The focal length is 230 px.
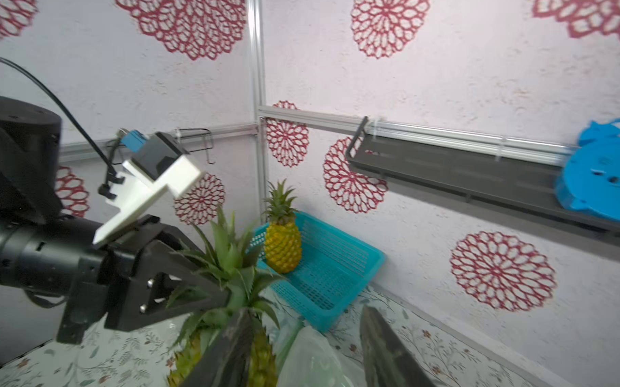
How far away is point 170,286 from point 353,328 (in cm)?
47.8

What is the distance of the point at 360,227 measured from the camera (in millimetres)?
690

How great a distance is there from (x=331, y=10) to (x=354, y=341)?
0.736 m

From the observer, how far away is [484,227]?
0.487 metres

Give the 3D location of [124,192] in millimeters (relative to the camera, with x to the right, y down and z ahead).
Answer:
(-158, -1, 191)

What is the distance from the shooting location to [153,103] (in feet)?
1.912

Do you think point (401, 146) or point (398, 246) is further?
point (398, 246)

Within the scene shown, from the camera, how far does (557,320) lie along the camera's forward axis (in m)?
0.453

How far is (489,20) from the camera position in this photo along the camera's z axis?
0.389 meters

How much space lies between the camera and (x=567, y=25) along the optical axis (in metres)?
0.339

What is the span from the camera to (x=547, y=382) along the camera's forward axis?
47.8cm

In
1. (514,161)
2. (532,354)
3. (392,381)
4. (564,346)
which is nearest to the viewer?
(392,381)

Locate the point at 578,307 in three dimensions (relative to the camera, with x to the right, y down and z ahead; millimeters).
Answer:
(493, 196, 429)

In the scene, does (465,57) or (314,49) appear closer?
(465,57)

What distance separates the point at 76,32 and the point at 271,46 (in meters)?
0.456

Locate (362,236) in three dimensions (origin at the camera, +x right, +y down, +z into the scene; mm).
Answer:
(158, 120, 694)

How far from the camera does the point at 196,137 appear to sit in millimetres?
670

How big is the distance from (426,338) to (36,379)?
80.1 centimetres

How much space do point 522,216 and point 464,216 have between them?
147 mm

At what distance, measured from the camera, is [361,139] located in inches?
22.78

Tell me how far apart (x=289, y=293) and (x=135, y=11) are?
2.323ft

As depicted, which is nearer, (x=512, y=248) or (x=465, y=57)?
(x=465, y=57)

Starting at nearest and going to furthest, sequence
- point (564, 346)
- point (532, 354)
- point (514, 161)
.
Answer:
point (514, 161), point (564, 346), point (532, 354)
